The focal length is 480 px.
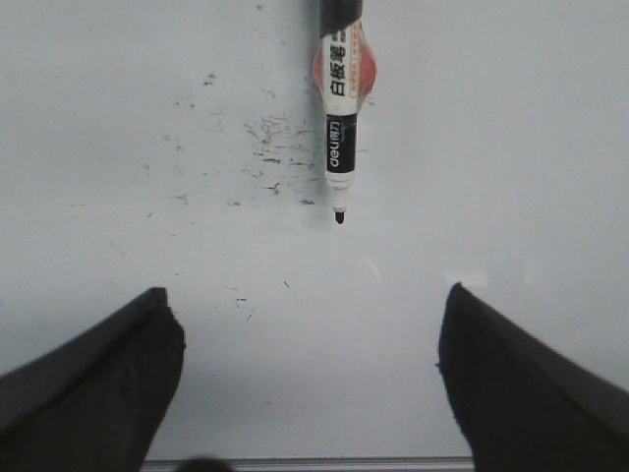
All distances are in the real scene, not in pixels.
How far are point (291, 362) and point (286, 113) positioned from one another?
167mm

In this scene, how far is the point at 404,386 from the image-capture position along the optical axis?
332mm

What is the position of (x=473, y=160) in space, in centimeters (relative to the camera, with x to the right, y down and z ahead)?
(8.4, -2.8, 25.6)

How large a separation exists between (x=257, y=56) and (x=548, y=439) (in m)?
0.200

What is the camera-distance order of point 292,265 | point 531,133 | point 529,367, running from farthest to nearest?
1. point 292,265
2. point 531,133
3. point 529,367

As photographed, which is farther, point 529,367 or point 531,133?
point 531,133

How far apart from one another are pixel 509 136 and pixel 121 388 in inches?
8.81

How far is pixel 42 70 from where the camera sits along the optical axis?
0.229 meters

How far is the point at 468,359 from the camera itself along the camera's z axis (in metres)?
0.100

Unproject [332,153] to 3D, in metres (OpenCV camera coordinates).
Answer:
(0.008, -0.028, 0.224)

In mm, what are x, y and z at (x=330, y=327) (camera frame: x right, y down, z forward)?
(10, 72, 306)

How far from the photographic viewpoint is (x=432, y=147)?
0.252m

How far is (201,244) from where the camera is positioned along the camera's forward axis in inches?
10.84

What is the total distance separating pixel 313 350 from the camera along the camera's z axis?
315 mm

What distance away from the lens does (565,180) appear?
26.2cm

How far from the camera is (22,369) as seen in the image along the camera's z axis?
0.076 m

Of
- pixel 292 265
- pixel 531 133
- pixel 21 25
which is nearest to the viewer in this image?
pixel 21 25

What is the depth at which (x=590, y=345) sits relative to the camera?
31.8 cm

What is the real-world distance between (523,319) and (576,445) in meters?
0.259

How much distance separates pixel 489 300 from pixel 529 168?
0.087m

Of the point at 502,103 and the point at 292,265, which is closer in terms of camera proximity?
the point at 502,103

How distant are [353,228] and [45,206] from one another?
0.551 ft

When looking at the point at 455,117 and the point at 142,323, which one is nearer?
the point at 142,323
